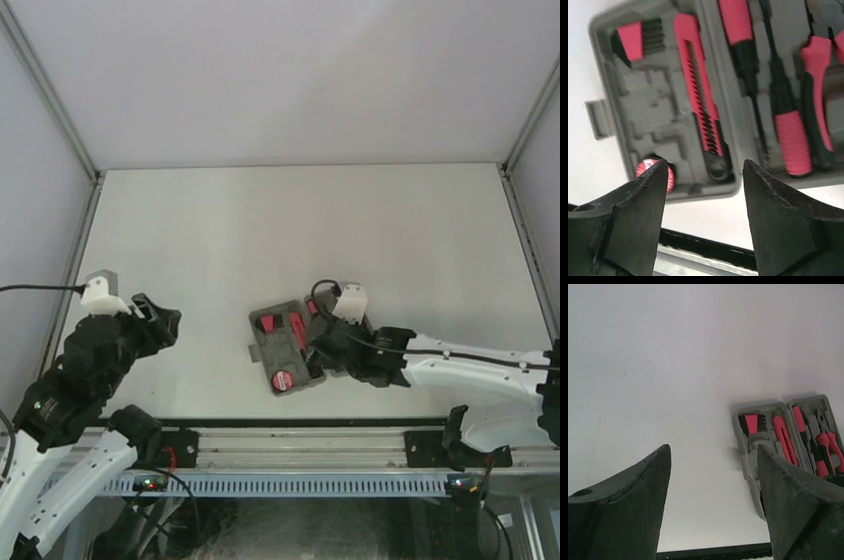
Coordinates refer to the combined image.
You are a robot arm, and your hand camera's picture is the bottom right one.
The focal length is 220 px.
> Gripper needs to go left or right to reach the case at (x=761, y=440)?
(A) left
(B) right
B
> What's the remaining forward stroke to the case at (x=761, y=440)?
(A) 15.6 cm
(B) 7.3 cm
A
